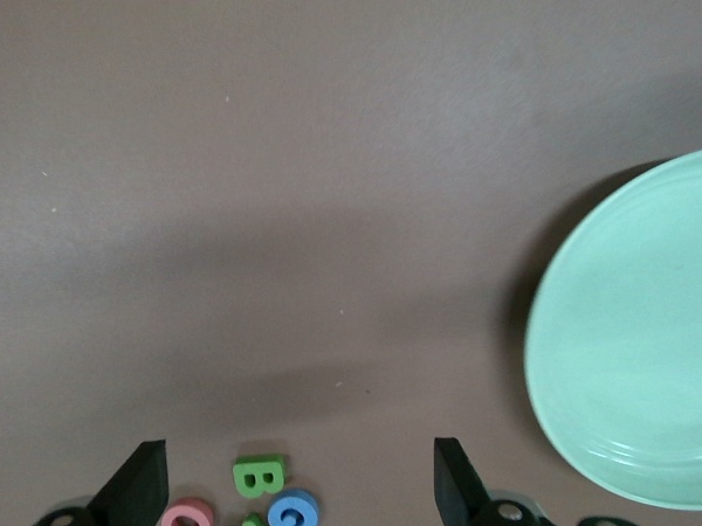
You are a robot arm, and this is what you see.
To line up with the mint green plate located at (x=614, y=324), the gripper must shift right.
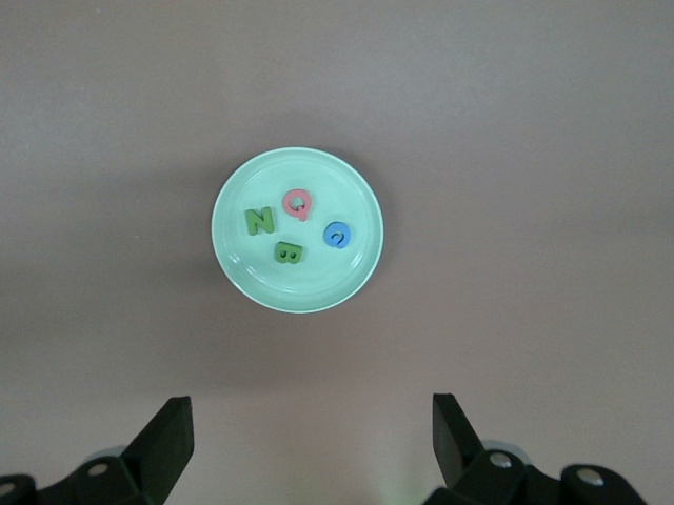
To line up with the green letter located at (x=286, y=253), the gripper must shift left.
